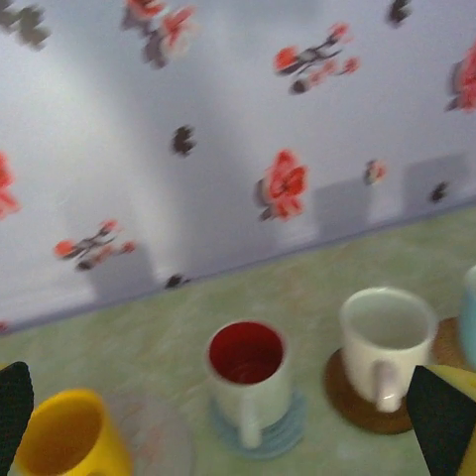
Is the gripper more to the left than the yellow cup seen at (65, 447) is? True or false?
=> False
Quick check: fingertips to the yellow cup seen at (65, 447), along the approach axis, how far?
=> The axial distance from the jaws to the yellow cup seen at (65, 447) is 159 mm.
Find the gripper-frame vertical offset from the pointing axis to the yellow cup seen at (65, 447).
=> For the arm to point straight at the yellow cup seen at (65, 447), its up/down shift in the gripper frame is 293 mm down.
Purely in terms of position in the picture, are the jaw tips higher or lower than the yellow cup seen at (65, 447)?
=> The jaw tips are higher in the picture.
